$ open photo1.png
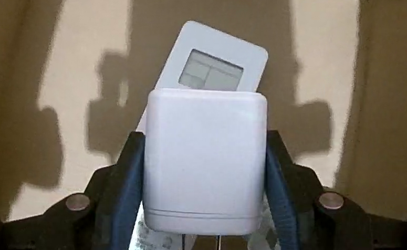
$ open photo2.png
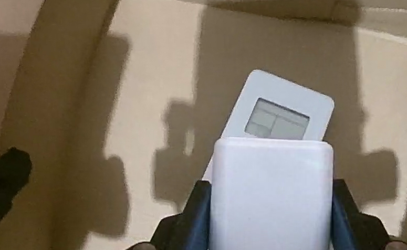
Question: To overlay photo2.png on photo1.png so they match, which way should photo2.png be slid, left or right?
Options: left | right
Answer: left

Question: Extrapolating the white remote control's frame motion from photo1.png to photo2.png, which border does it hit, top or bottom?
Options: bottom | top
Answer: bottom

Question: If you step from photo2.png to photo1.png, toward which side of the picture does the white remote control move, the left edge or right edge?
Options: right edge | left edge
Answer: left edge

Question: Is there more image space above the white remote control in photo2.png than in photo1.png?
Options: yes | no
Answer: yes

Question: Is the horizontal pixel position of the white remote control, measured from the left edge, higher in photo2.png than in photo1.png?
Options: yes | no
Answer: yes

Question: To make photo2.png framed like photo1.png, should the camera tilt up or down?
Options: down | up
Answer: down

